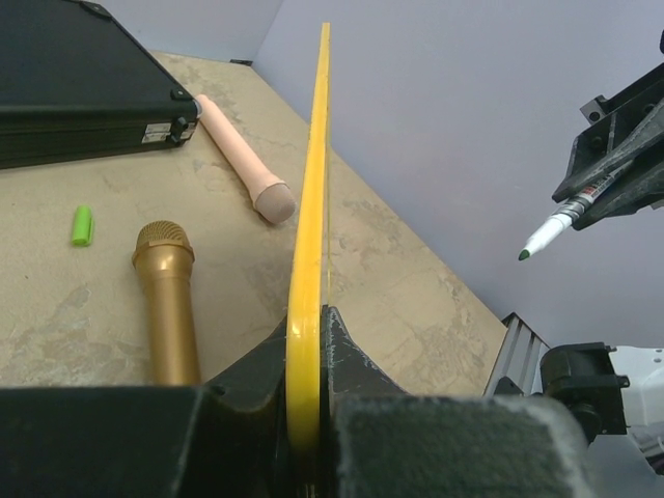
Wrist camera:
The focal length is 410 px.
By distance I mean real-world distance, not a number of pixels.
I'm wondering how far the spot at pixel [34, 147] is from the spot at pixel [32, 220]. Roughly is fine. 7 cm
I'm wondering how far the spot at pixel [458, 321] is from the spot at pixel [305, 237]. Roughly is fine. 56 cm
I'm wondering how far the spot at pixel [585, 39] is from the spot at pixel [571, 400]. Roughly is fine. 50 cm
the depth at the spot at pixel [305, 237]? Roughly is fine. 10 cm
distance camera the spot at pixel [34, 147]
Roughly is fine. 35 cm
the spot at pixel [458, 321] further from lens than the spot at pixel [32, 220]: Yep
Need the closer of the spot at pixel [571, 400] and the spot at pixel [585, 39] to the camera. The spot at pixel [571, 400]
